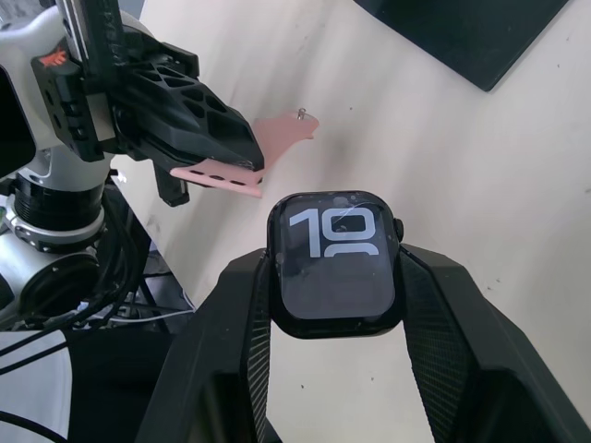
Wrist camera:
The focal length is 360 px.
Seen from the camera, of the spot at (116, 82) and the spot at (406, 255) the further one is the spot at (116, 82).
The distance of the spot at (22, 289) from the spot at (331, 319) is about 28.7 cm.
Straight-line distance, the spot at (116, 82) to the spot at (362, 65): 14.0 cm.
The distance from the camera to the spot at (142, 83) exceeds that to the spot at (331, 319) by 5.1 cm.
